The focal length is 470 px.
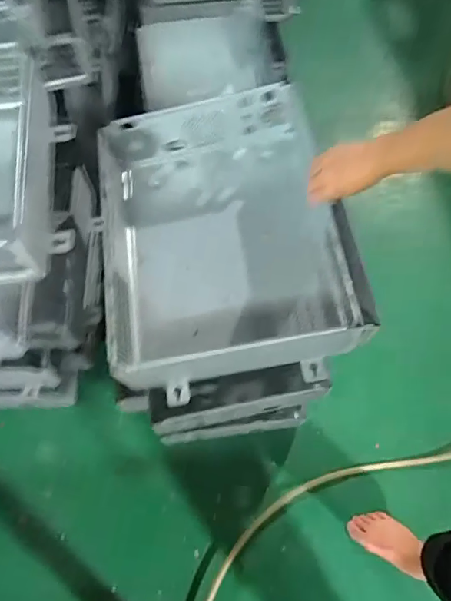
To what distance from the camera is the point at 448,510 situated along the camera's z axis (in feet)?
3.344

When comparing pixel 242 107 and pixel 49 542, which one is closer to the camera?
pixel 242 107

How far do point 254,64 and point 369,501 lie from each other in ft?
3.747

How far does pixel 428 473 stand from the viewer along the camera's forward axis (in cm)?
105.8

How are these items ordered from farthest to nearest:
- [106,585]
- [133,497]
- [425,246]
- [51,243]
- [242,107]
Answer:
[425,246], [133,497], [106,585], [242,107], [51,243]

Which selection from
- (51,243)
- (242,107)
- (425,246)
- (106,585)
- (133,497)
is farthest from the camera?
(425,246)

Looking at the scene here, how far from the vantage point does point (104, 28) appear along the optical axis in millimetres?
1158

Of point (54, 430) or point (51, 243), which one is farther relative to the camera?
point (54, 430)

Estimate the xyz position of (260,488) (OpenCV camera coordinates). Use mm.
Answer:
(78, 427, 1066)

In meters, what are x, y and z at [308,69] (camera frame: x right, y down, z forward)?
(0.262, -0.730, 1.482)

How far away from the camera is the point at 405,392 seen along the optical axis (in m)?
1.142

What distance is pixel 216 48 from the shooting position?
1.147m

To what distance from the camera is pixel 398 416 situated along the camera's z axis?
3.699ft

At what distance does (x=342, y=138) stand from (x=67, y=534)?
1.489m

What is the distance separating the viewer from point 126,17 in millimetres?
1194

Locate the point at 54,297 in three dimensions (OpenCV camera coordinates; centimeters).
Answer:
(-30.9, -0.6, 83.7)

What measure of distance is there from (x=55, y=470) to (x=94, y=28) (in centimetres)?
106.1

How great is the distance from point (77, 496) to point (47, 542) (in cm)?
10.8

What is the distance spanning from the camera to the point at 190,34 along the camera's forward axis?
1.087m

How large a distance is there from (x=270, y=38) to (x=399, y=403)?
3.391ft

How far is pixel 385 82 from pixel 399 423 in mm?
1134

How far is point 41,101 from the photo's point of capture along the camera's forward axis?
2.360ft

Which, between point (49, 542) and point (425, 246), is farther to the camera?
point (425, 246)
